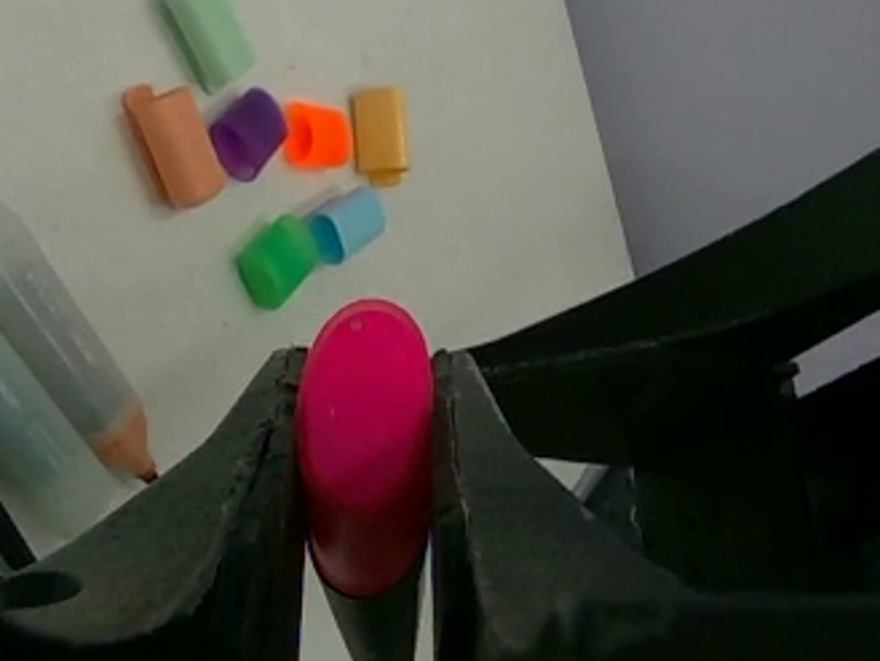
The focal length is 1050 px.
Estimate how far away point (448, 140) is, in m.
0.573
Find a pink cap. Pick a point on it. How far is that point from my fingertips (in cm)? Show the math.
Where the fingertips would meet: pixel (389, 359), depth ≈ 14.8 cm
Pink cap: pixel (367, 381), depth ≈ 12.0 cm
Forward = object depth - fingertip depth = 12.0 - 14.8 = -2.8 cm
Right of the fingertips ≈ -0.1 cm
Down from the fingertips ≈ -0.2 cm
Total distance = √(forward² + right² + down²) = √((-2.8)² + (-0.1)² + (-0.2)²) = 2.8 cm
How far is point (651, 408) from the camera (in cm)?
19.8
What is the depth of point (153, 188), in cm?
36.5
